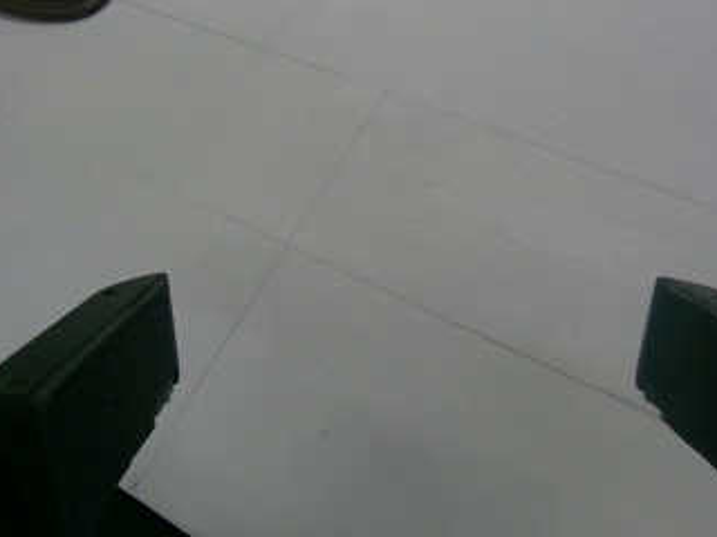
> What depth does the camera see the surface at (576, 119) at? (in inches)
8.8 inches
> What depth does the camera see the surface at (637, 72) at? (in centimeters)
23.3 centimeters
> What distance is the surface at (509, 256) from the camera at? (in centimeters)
19.9 centimeters
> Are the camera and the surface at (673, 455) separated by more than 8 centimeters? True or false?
true
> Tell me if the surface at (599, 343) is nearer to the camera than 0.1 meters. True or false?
false
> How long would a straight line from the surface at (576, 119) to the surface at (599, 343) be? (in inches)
4.2 inches
